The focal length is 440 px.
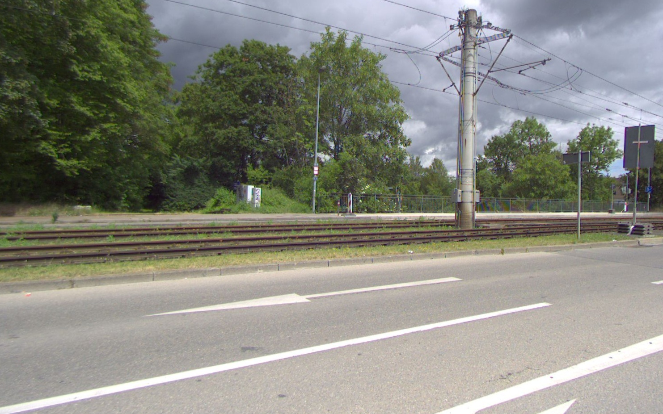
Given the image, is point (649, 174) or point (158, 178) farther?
point (649, 174)

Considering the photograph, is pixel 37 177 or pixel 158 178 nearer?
pixel 37 177

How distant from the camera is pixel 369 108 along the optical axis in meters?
29.4

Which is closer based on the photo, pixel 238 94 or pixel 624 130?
pixel 624 130

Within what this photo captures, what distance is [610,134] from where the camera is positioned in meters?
47.8

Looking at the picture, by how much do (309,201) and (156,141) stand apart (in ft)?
38.7

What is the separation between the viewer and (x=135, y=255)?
894cm

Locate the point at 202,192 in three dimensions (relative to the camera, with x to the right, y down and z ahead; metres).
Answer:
(-10.18, -1.12, 35.49)

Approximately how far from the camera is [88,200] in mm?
24632

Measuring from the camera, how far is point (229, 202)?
28506 millimetres

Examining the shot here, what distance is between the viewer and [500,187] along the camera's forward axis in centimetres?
4940

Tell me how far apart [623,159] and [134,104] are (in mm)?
23690

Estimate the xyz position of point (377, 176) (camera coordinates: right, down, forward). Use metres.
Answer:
(3.36, -2.12, 31.60)

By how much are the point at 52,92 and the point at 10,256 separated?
45.9 feet

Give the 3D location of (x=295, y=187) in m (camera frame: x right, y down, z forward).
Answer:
(-2.28, -1.22, 28.56)

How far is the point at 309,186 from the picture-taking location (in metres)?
26.9

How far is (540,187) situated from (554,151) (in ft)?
31.4

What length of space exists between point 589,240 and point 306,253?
918 centimetres

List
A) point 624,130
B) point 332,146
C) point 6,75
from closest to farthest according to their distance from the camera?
point 624,130, point 6,75, point 332,146

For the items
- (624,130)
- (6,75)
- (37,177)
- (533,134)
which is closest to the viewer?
(624,130)

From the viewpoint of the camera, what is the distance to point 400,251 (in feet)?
32.0

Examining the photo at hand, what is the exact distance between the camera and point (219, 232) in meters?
13.1

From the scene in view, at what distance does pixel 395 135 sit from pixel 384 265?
85.7 feet
